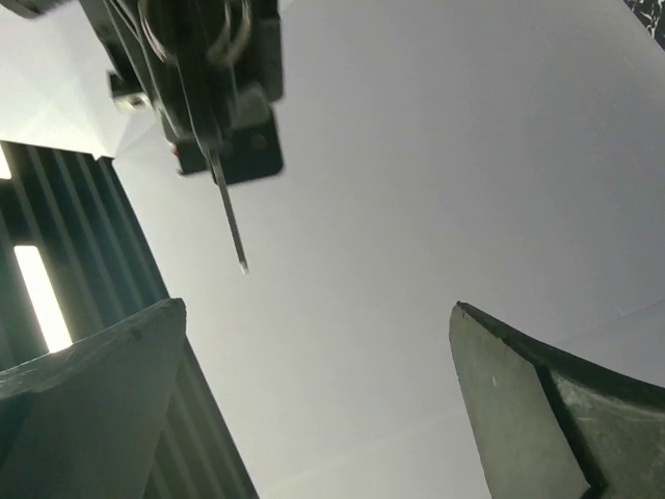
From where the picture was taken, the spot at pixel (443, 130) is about 0.769 meters away.
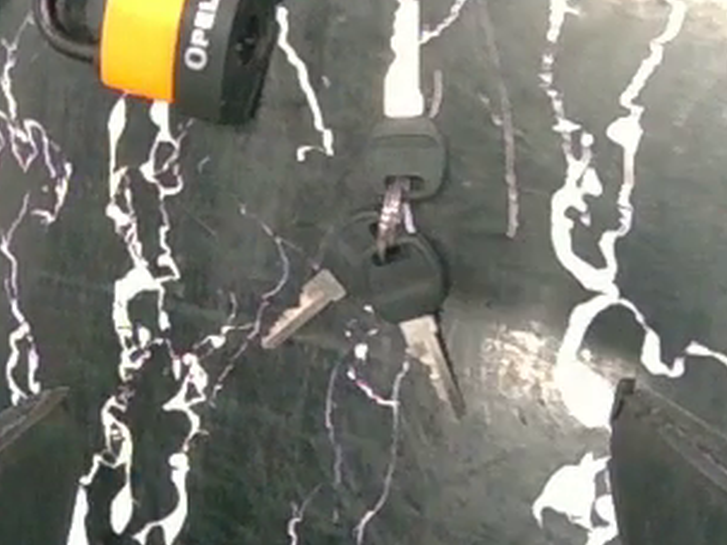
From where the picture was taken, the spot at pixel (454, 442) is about 0.290 meters away.
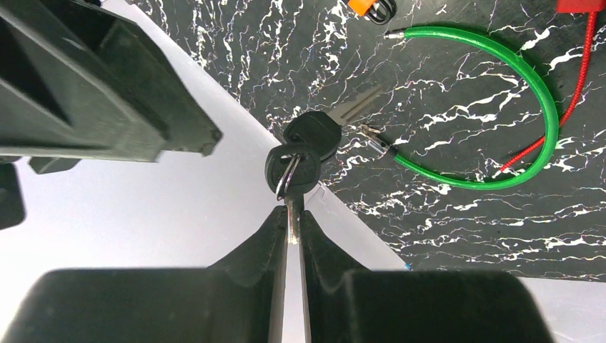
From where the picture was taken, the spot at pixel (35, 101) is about 0.106 meters away.
